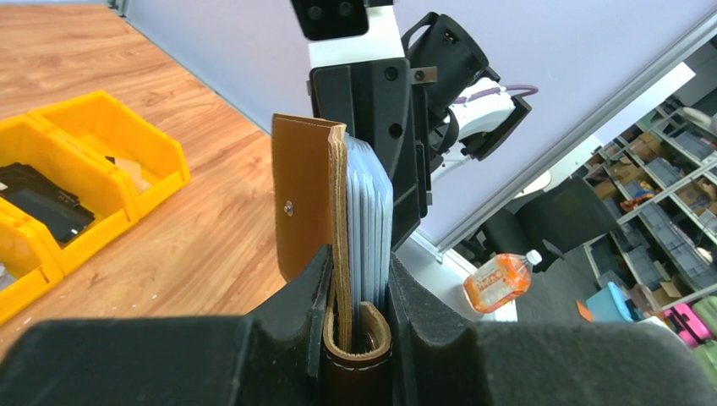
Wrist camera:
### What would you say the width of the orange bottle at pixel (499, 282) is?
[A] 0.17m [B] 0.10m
B

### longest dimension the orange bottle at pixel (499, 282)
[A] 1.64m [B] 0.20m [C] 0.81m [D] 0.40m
B

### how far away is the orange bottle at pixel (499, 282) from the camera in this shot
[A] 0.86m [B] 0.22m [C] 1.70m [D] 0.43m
A

